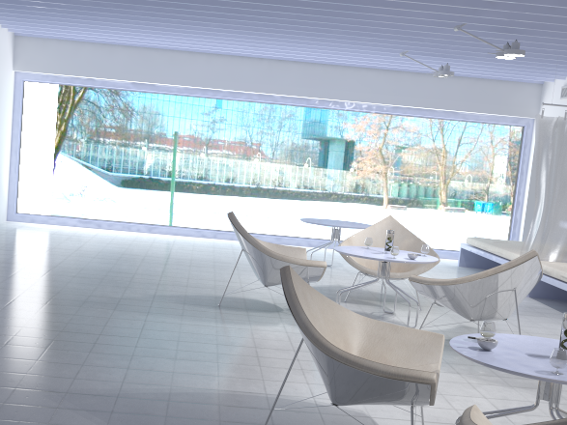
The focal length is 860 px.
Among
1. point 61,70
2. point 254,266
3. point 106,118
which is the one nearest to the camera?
point 254,266

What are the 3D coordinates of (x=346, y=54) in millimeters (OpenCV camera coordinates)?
(742, -1881, 10423)

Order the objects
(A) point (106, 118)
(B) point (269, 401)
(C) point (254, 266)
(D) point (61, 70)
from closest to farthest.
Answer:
(B) point (269, 401) → (C) point (254, 266) → (D) point (61, 70) → (A) point (106, 118)

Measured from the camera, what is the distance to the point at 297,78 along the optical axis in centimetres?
1147

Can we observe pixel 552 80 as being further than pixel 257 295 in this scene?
Yes

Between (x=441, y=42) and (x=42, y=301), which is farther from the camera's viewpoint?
(x=441, y=42)

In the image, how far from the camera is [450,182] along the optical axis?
13.6m

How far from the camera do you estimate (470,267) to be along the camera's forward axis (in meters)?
11.2

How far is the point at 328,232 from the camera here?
1347 centimetres

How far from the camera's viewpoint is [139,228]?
11583 mm

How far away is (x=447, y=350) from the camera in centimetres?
600

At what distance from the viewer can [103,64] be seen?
11238mm

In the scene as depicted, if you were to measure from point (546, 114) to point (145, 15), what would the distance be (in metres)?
5.71

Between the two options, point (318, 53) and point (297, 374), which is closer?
point (297, 374)

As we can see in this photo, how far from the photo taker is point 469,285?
5.87m

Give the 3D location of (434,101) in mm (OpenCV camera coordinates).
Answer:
(1994, -1464, 11654)

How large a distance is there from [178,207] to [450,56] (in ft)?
16.9

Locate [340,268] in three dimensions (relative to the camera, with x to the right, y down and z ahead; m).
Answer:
(0.65, 0.64, 9.87)

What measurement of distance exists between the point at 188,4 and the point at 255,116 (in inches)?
214

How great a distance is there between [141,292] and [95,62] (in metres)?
5.11

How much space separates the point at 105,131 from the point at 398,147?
451cm

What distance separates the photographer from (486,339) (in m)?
3.53

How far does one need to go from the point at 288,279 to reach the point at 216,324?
7.92 feet
